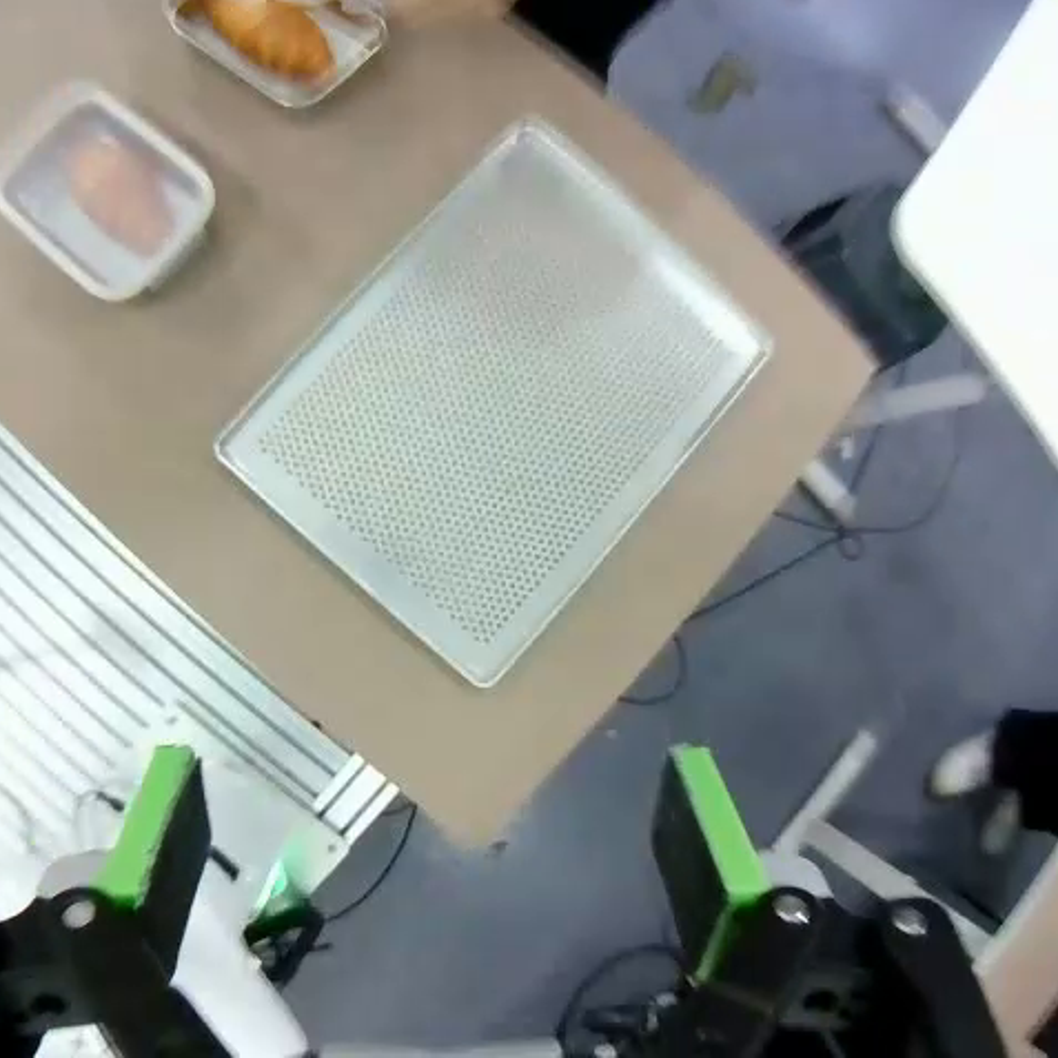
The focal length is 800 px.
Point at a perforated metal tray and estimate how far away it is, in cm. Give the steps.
Location: (497, 393)
Endpoints: (368, 279), (634, 520)
Span in the image = √((634 - 368)² + (520 - 279)²) = 359 px
Real span ≈ 30.6 cm
Distance = focal length × real span / span in the image = 800 × 30.6 / 359 = 68.2 cm
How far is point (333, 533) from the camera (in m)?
0.66
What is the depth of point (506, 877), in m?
1.58
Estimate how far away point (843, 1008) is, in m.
0.08
